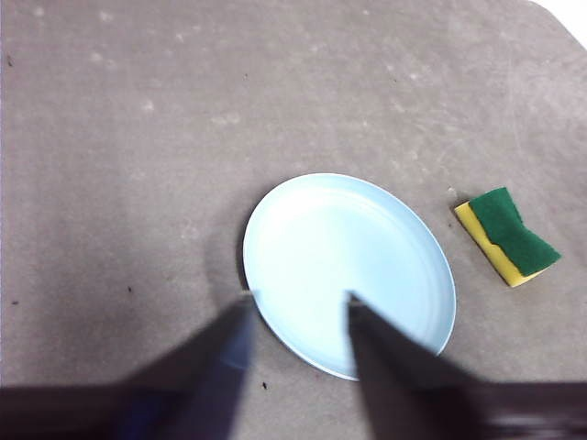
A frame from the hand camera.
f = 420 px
Centering the tool tip on the sponge near x=508, y=236 calls for a sideways translation of 21.8 centimetres to the right.
Compared with the jaws, the plate near x=348, y=270 is off to the right.
Depth-wise, along the approach, the sponge near x=508, y=236 lies in front of the fingers by 29.1 centimetres.
The approach depth from the fingertips to the plate near x=348, y=270 is about 22.9 centimetres.
